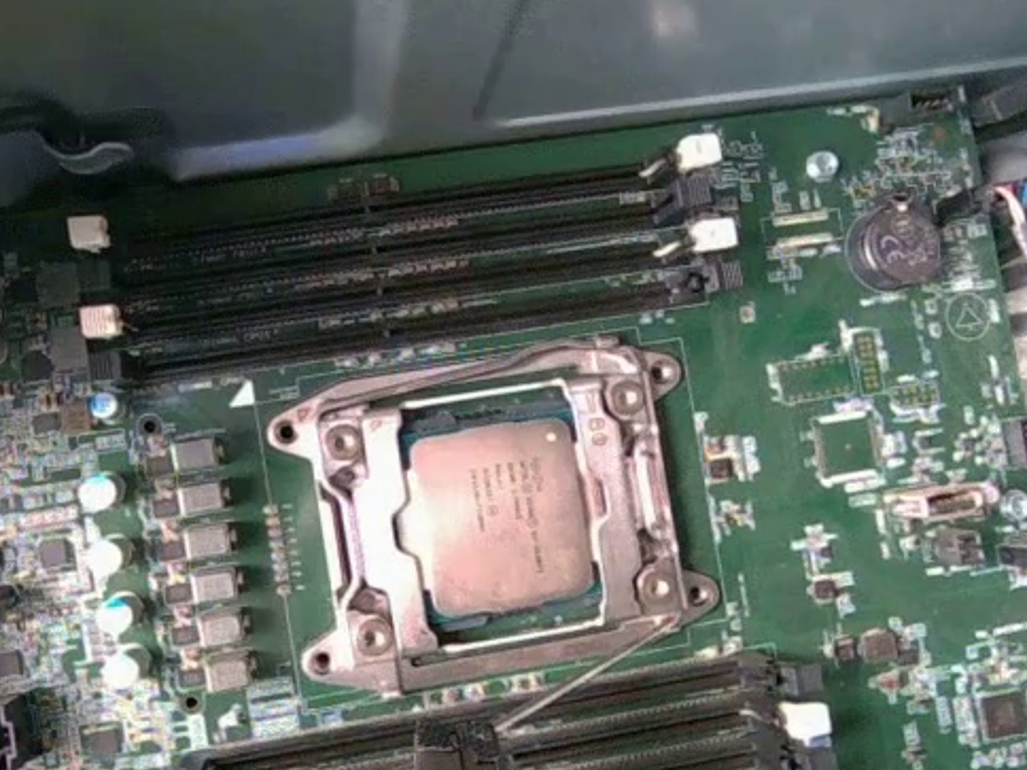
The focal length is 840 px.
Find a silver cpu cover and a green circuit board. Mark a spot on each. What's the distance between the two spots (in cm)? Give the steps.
Silver cpu cover: pixel (495, 518), depth ≈ 19.7 cm
Green circuit board: pixel (830, 395), depth ≈ 21.3 cm
Gap in the image plane ≈ 9.3 cm
Depth gap = 21.3 − 19.7 = 1.6 cm
Straight-line distance = √(gap in the image plane² + depth gap²) = √(9.3² + 1.6²) = 9.4 cm
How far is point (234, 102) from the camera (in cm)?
17.9
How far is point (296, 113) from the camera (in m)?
0.19
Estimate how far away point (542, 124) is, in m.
0.21
